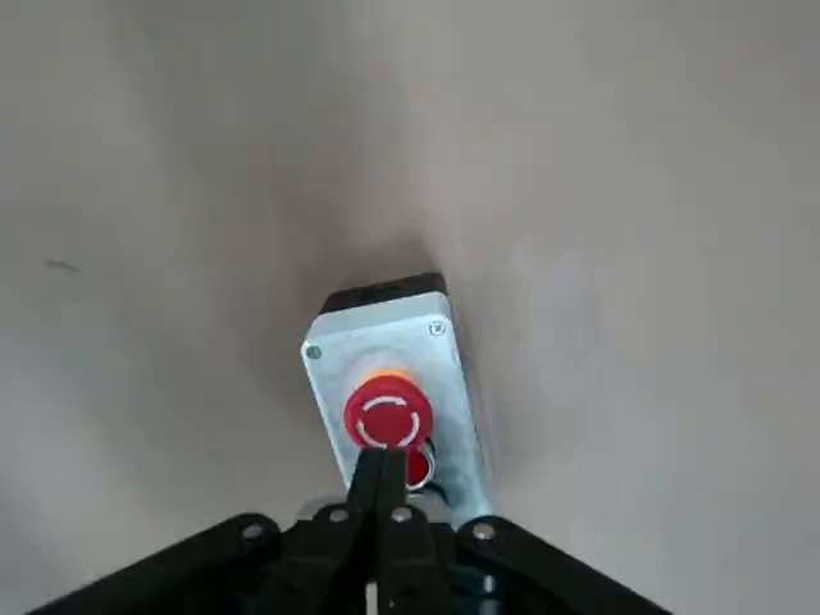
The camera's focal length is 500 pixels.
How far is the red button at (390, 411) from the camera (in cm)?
21.5
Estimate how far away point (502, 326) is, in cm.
28.7
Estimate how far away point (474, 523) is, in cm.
10.8
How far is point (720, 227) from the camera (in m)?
0.263
